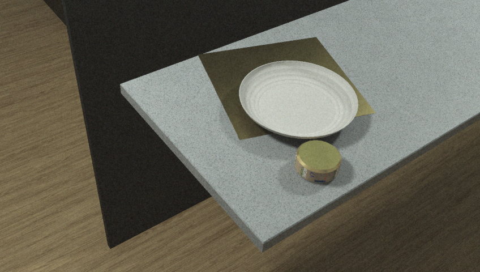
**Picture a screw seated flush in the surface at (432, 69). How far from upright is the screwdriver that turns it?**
0 deg.

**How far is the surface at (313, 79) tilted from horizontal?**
29 deg.

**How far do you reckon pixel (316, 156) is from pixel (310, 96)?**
22 cm.

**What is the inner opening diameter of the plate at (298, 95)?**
25 cm.

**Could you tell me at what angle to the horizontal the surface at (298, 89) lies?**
0 deg.

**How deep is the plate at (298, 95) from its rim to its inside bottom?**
3 cm.

